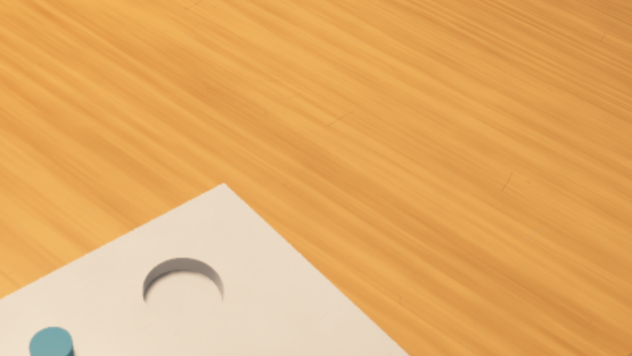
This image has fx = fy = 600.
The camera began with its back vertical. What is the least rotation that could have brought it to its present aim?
43 degrees.

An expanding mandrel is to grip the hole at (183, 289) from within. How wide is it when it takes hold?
30 mm.

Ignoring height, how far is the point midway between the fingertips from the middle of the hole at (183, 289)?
71 mm.

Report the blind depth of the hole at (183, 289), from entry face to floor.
8 mm.

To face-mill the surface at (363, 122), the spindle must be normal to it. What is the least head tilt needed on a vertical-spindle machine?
0 degrees.

